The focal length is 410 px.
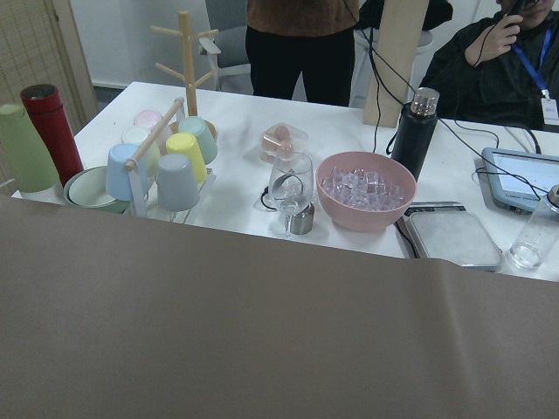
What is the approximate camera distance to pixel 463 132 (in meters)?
1.154

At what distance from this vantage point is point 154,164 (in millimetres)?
775

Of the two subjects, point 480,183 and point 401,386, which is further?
point 480,183

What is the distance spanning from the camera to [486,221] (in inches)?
34.19

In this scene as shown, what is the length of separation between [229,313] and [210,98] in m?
0.850

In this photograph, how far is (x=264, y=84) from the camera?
1.533 metres

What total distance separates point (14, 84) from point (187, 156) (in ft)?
3.797

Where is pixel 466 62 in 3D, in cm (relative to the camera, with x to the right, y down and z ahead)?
(58.1, -46.6, 126.2)

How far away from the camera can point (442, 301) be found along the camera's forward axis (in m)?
0.572

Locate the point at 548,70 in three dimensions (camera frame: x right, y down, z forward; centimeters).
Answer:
(81.6, -43.2, 122.9)

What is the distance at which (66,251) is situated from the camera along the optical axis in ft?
1.997

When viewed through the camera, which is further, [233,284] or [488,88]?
[488,88]

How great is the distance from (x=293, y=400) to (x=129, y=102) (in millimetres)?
1004

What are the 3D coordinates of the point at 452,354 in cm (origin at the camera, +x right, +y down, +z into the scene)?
(21.7, 18.0, 51.1)

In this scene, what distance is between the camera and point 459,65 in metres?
1.281

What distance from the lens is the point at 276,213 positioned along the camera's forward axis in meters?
0.851

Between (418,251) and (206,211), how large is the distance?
427 mm

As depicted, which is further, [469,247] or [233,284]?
[469,247]

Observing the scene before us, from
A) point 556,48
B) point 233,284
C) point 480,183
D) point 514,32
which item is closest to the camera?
point 233,284

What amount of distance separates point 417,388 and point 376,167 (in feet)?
1.610

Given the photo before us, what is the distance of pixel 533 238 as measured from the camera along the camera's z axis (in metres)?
0.731

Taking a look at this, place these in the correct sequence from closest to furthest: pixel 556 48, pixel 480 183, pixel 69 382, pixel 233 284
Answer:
pixel 69 382, pixel 233 284, pixel 480 183, pixel 556 48

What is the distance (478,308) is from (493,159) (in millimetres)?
567
